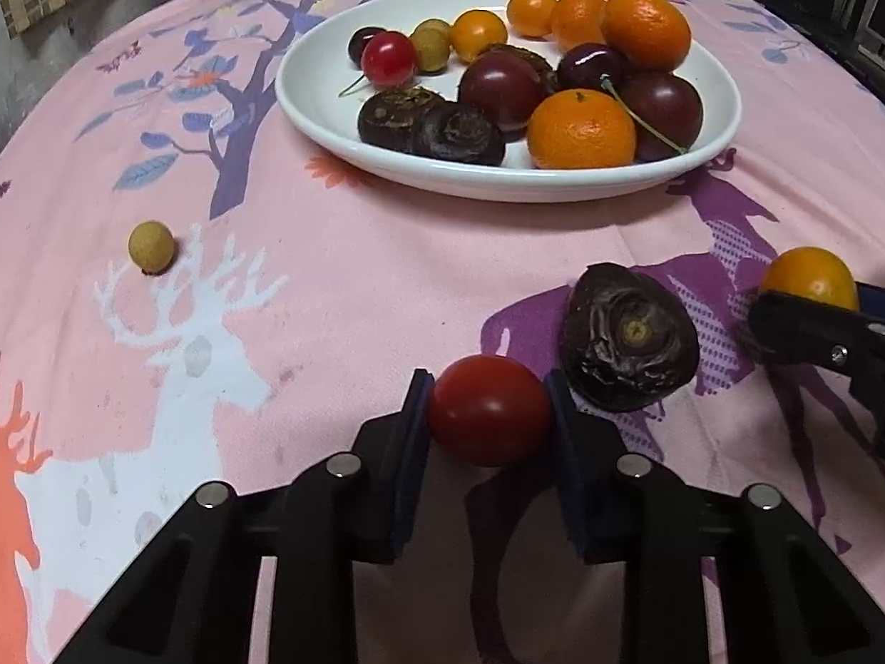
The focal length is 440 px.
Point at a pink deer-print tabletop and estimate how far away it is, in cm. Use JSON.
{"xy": [350, 262], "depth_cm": 15.7}
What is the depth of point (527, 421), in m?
0.10
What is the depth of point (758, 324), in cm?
12.1
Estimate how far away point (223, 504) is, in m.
0.06
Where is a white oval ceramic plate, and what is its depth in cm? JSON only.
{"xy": [321, 105], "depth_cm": 20.6}
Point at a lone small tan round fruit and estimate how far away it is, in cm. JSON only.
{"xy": [152, 247], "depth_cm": 14.8}
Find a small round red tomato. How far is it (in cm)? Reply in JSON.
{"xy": [490, 409], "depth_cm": 9.9}
